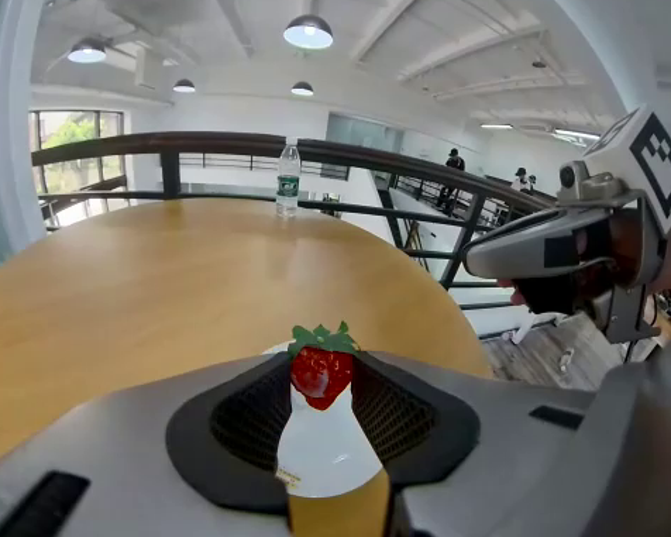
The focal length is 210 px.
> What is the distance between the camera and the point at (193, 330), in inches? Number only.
8.8
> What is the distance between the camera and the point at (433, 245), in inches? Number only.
190.2
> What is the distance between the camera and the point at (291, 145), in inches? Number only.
20.0
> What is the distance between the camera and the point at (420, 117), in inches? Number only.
206.7
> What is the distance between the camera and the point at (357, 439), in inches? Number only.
6.4
